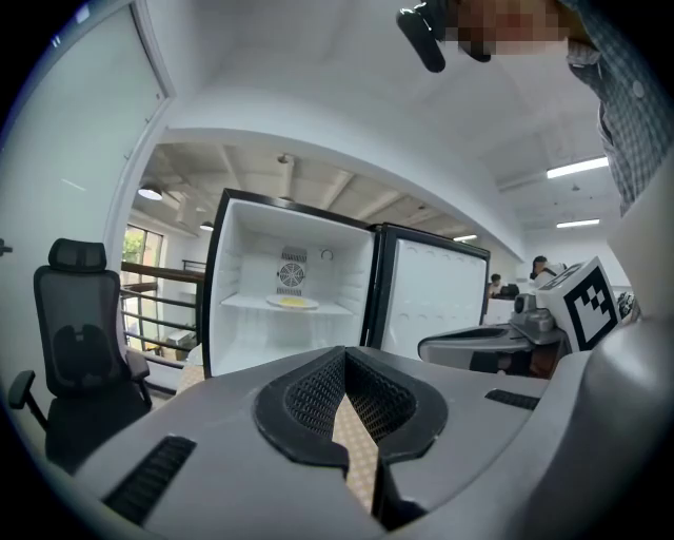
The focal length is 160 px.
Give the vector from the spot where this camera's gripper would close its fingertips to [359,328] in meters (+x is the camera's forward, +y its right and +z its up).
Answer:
(0.309, 0.047, -0.112)

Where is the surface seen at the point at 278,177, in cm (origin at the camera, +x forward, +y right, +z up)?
(275.8, -119.1, 176.9)

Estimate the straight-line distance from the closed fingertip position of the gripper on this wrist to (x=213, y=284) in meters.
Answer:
0.33

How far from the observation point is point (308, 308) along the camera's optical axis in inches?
16.36

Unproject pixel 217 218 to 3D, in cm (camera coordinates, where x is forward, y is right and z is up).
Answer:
(29.3, -26.9, 10.9)

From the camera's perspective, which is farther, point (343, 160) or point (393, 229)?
point (343, 160)

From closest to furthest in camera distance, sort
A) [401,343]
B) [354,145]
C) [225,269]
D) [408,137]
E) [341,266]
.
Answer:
[225,269] < [401,343] < [341,266] < [354,145] < [408,137]

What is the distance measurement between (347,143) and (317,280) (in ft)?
4.47

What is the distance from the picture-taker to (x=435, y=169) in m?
1.61

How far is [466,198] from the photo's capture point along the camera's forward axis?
6.009ft

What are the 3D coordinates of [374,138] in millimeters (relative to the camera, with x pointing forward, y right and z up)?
(1330, 351, 1308)

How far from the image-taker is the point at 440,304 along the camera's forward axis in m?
0.41

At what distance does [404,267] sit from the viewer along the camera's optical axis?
0.40 m

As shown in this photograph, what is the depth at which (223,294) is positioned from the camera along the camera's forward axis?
1.109 ft

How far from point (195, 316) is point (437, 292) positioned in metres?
1.40

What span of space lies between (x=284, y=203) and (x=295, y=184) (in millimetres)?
3352

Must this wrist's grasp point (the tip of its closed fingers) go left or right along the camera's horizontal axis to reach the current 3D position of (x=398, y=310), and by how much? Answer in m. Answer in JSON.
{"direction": "right", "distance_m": 0.145}

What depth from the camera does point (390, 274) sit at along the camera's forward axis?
38.9cm

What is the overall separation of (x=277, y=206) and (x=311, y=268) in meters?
0.28

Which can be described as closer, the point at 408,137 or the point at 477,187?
the point at 408,137

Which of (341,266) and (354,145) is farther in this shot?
(354,145)

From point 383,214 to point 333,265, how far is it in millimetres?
3800

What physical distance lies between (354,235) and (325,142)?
49.39 inches

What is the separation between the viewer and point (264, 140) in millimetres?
1098

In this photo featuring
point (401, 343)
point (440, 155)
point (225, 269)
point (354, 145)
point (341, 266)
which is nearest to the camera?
point (225, 269)

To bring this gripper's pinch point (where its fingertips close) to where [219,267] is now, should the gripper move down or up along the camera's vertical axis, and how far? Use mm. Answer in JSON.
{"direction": "up", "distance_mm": 55}

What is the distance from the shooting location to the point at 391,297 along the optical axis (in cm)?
38.9
